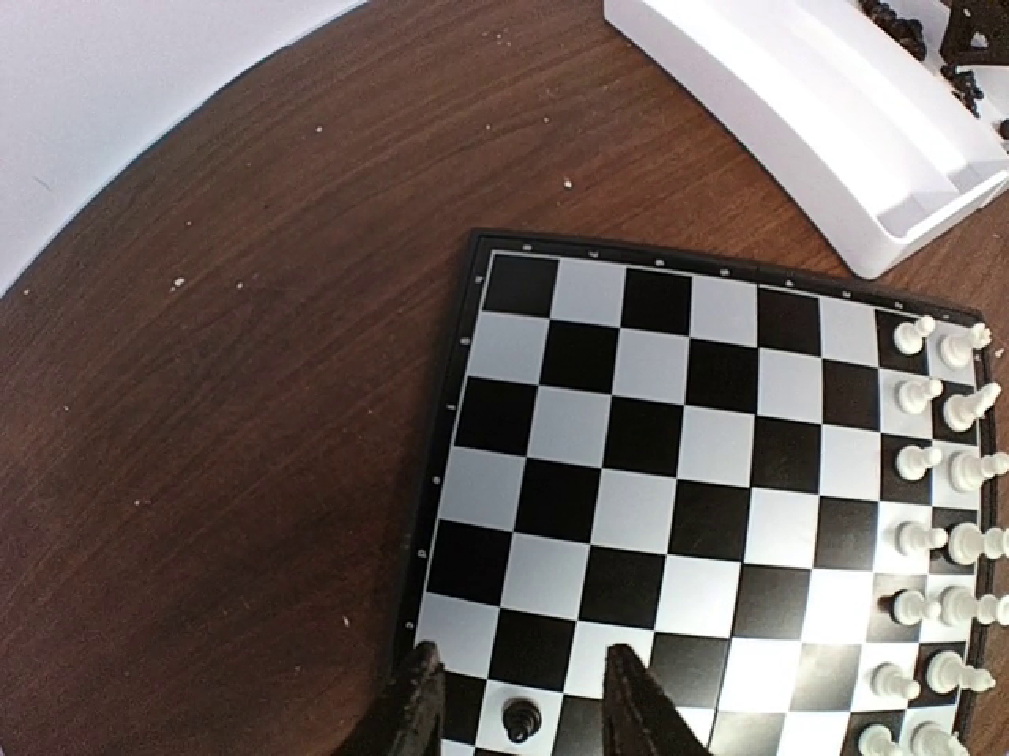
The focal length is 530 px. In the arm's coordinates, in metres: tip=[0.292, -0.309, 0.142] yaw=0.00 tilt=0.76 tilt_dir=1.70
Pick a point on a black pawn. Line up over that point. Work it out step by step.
Black pawn: pixel (521, 717)
Where the gripper would land: (555, 617)
Offset right in the image ≈ -0.013 m
Offset up in the image ≈ -0.042 m
Image right, in the arm's axes = (cos(yaw), sin(yaw)) = (cos(0.00), sin(0.00)) = (1.000, 0.000)
Image up, in the arm's axes = (-sin(yaw), cos(yaw)) = (0.000, 1.000)
Move = offset right · image right + offset up · image up = -0.013 · (1.000, 0.000) + (-0.042) · (0.000, 1.000) = (-0.013, -0.042) m
New position = tip + move = (0.292, -0.309) + (-0.013, -0.042) = (0.279, -0.351) m
Distance to move = √((-0.013)² + (-0.042)²) = 0.044 m
Lined up already (within 0.02 m)? 0.044 ≥ 0.02, so no
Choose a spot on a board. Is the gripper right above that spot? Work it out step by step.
Board: pixel (670, 432)
Where the gripper would land: (555, 617)
Offset right in the image ≈ 0.049 m
Offset up in the image ≈ 0.075 m
Image right, in the arm's axes = (cos(yaw), sin(yaw)) = (cos(0.00), sin(0.00)) = (1.000, 0.000)
Image up, in the arm's axes = (-sin(yaw), cos(yaw)) = (0.000, 1.000)
Move = offset right · image right + offset up · image up = 0.049 · (1.000, 0.000) + 0.075 · (0.000, 1.000) = (0.049, 0.075) m
New position = tip + move = (0.292, -0.309) + (0.049, 0.075) = (0.341, -0.234) m
Distance to move = √(0.049² + 0.075²) = 0.090 m
Lined up (within 0.02 m)? 0.090 ≥ 0.02, so no
